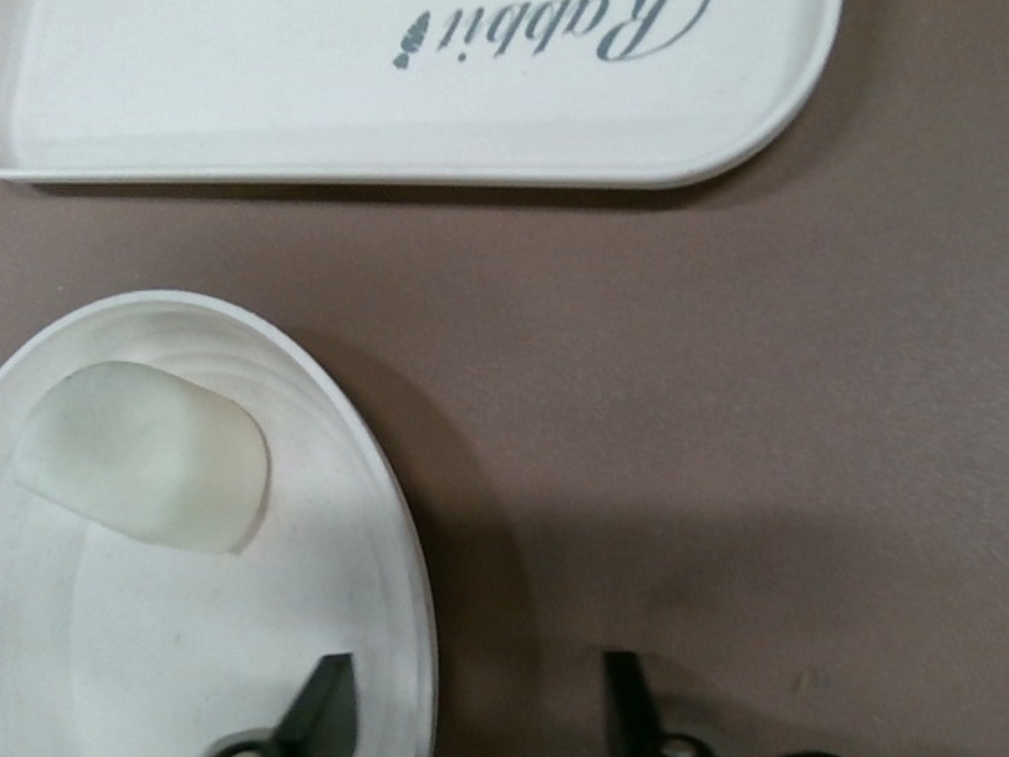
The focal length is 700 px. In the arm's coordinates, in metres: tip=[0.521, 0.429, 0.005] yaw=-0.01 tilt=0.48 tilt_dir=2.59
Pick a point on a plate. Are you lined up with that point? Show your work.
Plate: at (100, 645)
Where the gripper would land: (484, 682)
Offset right in the picture: about -0.122 m
Offset up in the picture: about 0.003 m
Picture right, in the arm's axes = (cos(yaw), sin(yaw)) = (cos(-0.01), sin(-0.01)) = (1.000, -0.010)
Picture up, in the arm's axes = (-sin(yaw), cos(yaw)) = (0.010, 1.000)
Move = offset right * picture right + offset up * picture up = -0.122 * (1.000, -0.010) + 0.003 * (0.010, 1.000) = (-0.122, 0.004) m
New position = tip + move = (0.521, 0.429) + (-0.122, 0.004) = (0.399, 0.433) m
Length of the move = sqrt((-0.122)^2 + 0.004^2) = 0.122 m
Lined up (within 0.02 m)? 0.122 >= 0.02, so no
